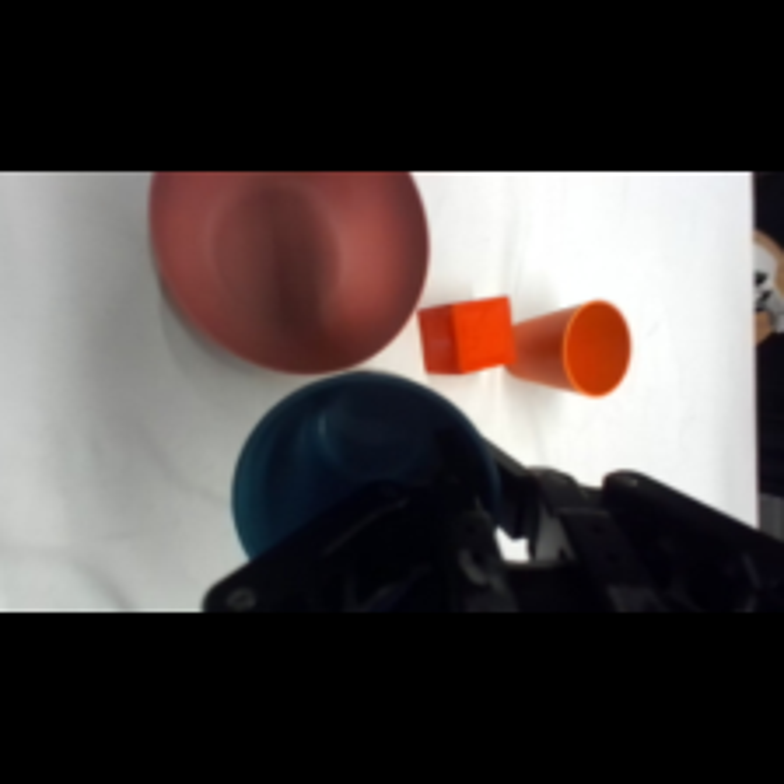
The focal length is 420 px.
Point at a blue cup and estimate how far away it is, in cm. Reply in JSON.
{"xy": [334, 439], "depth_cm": 17.2}
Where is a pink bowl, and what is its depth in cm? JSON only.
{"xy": [288, 271], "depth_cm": 31.6}
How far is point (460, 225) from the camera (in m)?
0.378
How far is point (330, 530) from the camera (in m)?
0.098
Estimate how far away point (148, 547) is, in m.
0.301
